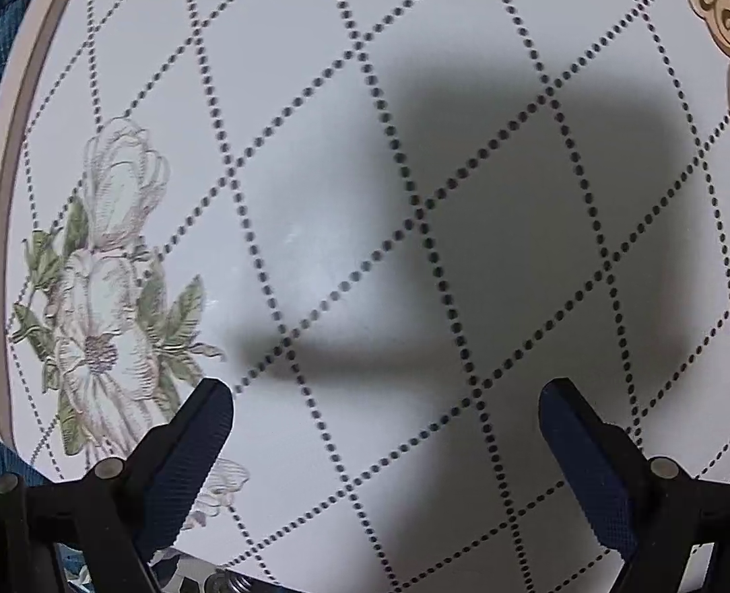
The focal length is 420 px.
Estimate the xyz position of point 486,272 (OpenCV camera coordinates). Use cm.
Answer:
(4.5, -0.8, 14.9)

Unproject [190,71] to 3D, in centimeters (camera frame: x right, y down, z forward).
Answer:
(-7.8, -9.7, 15.0)

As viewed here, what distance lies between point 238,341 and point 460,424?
0.318ft

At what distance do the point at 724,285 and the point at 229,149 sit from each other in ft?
0.745

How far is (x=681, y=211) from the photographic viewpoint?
5.24 inches

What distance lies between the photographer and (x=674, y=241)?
0.136m

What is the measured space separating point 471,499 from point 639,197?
0.485 ft

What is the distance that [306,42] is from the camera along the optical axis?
5.59 inches

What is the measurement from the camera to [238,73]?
148 millimetres

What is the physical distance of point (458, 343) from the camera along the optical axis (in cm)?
15.4

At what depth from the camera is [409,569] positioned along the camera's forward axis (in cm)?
17.5

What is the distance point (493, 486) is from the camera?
16.2 cm

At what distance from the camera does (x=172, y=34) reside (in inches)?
5.83

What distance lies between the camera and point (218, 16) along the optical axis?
0.144 m

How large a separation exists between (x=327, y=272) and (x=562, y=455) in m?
0.104

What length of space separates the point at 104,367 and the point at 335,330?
128mm

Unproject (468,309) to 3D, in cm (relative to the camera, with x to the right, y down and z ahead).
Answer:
(3.9, 0.5, 15.2)

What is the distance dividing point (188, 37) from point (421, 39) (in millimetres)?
106
